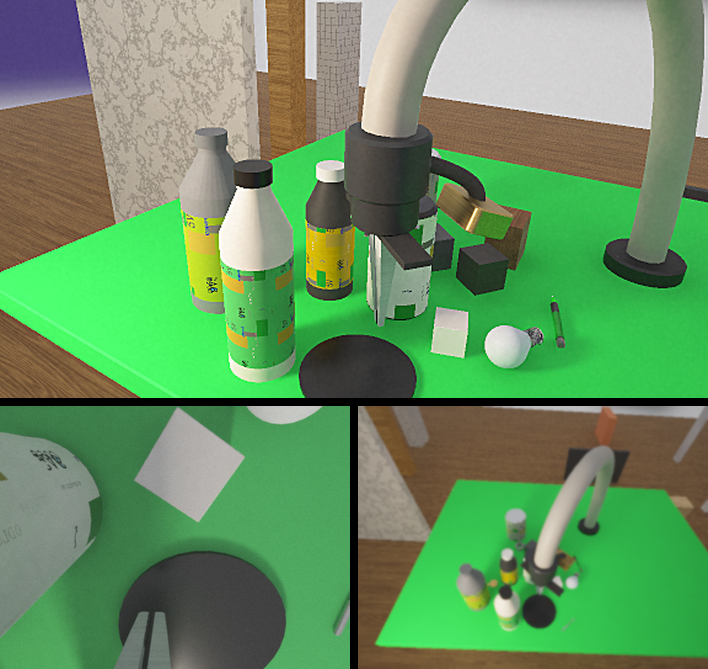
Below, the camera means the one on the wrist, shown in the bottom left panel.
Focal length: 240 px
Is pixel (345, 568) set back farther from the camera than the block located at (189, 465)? yes
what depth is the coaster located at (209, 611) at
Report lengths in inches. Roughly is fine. ~6 in
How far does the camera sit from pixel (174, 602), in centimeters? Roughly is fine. ~14 cm
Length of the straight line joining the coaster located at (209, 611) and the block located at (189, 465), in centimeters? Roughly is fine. ~9 cm
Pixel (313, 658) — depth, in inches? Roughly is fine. ~6 in
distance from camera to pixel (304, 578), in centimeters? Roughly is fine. ~14 cm
